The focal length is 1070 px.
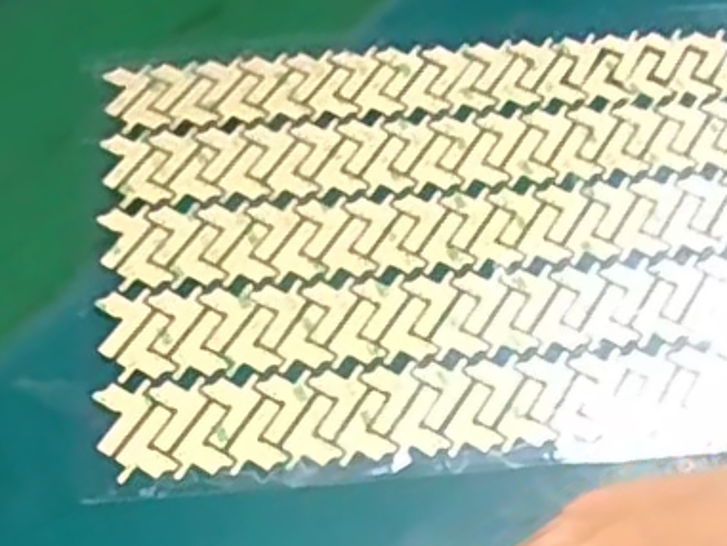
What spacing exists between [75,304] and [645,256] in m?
0.19

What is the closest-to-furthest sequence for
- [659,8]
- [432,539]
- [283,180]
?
[432,539] < [283,180] < [659,8]

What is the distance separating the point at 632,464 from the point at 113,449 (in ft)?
0.52

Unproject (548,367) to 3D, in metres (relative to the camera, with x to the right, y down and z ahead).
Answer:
(0.060, 0.031, 0.344)

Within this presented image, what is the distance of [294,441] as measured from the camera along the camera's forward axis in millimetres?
329

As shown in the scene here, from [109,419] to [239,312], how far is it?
0.178 feet

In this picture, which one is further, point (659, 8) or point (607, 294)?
point (659, 8)

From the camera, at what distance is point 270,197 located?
0.38m

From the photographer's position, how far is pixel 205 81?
40.9 cm

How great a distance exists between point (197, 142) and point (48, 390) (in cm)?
10.7

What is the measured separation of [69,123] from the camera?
0.40 meters

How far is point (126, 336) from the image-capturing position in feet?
1.14

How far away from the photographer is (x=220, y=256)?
0.37m

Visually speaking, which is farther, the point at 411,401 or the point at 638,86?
the point at 638,86

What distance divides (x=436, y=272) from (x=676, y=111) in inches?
4.51

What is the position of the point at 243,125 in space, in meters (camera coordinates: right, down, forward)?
(-0.043, -0.052, 0.397)

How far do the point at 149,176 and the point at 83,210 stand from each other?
0.085 feet

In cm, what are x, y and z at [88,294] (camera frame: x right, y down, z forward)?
(-8.9, 0.8, 35.5)

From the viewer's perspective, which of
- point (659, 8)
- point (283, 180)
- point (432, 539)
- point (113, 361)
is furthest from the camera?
point (659, 8)

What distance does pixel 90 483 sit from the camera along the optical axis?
32.0 centimetres

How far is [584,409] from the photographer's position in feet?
1.10

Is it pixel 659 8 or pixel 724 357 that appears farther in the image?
pixel 659 8

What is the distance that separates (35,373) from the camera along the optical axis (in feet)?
1.11
